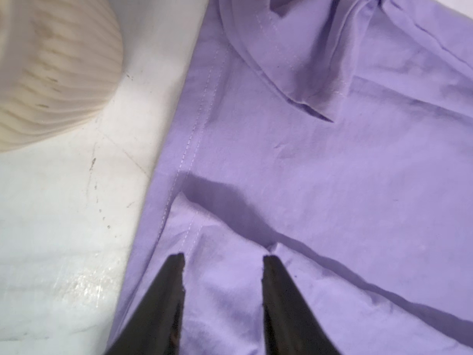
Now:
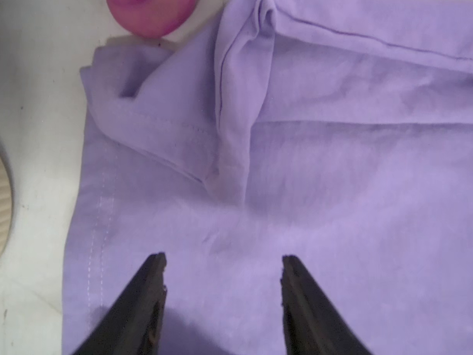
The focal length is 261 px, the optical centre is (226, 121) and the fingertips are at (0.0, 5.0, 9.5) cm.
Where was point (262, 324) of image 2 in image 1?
[300, 216]
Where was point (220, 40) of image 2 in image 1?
out of view
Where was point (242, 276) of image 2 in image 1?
[296, 179]
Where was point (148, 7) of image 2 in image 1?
out of view
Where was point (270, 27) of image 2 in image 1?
[377, 1]
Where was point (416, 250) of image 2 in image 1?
[410, 191]
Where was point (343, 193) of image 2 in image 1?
[381, 141]
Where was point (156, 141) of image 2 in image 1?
[270, 58]
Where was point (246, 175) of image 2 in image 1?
[341, 106]
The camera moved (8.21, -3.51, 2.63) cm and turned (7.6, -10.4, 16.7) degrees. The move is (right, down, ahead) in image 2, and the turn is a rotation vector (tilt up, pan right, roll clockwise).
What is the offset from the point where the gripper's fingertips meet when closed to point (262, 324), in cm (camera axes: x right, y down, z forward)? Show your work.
Same point in image 1: (300, 216)
Lens distortion: small
Without the rotation = (300, 216) rotated by (-7.6, 10.4, -16.7) degrees = (394, 230)
Shift in x = 394 - 262 = 132 px
Pixels from centre = 394 - 226 = 168 px
Depth = (focal length × move right - pixels from centre × move ahead) / shift = (261 × 8.21 - 168 × 2.63) / 132 = (2142.81 - 441.84) / 132 = 1700.97 / 132 = 12.9 cm
Right of the camera ≈ 1.8 cm
Down from the camera ≈ 9.4 cm
Offset = (right, down, depth) - fingertips = (1.8, 9.4, 12.9) - (0.0, 5.0, 9.5) = (1.8, 4.4, 3.4) cm
Would closing now pinch that exact spot? no
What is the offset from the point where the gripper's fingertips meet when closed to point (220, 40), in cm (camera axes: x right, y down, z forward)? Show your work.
Same point in image 1: out of view, so can't triangulate
Depth by eye ≈ 12.4 cm
Right of the camera ≈ -0.3 cm
Down from the camera ≈ -3.6 cm
Offset = (right, down, depth) - fingertips = (-0.3, -3.6, 12.4) - (0.0, 5.0, 9.5) = (-0.3, -8.6, 2.9) cm
Would closing now pinch that exact spot? no
